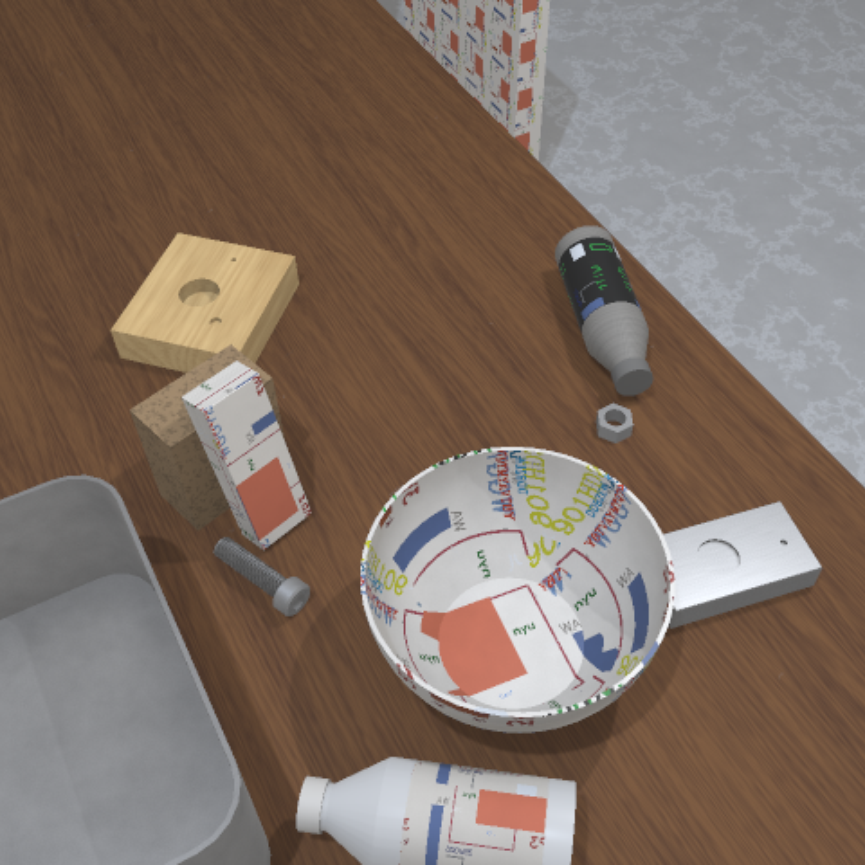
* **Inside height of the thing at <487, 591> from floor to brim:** 9 cm
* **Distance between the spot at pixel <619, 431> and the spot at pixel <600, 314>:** 10 cm
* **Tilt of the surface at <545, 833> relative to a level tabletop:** 15 deg
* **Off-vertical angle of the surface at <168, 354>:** 0 deg
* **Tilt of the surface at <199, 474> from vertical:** 0 deg
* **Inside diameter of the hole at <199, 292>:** 3 cm
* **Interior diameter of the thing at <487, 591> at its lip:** 18 cm
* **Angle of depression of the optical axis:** 51 deg
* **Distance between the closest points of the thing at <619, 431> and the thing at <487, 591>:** 11 cm
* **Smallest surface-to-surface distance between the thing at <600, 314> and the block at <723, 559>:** 13 cm
